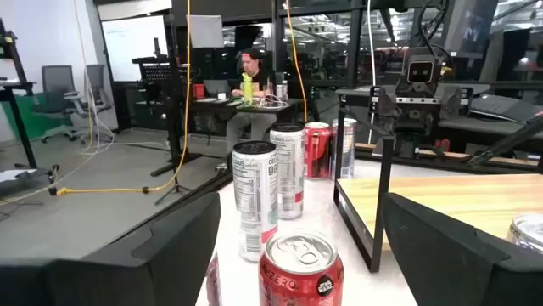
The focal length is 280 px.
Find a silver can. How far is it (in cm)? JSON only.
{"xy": [287, 133], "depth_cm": 43.1}
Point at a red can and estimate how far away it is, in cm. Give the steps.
Position in the image: (317, 128)
Endpoints: (317, 179), (318, 122)
Apparent span = sqrt((318 - 317)^2 + (179 - 122)^2) = 57 px
Actual span: about 13.0 cm
Depth = focal length * actual span / apparent span = 280 * 13.0 / 57 = 63.9 cm
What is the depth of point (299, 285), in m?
0.204
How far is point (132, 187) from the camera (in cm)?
271.7
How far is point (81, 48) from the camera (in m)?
4.424
